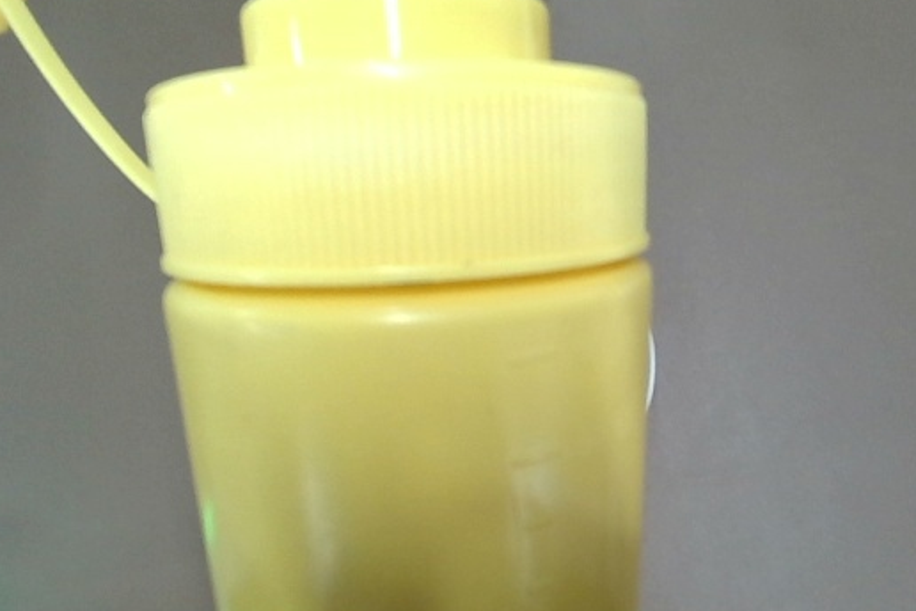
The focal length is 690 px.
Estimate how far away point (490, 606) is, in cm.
7.8
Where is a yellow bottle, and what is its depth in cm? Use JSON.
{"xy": [402, 198], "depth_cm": 6.5}
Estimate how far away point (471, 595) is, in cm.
7.7
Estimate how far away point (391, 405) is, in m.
0.069
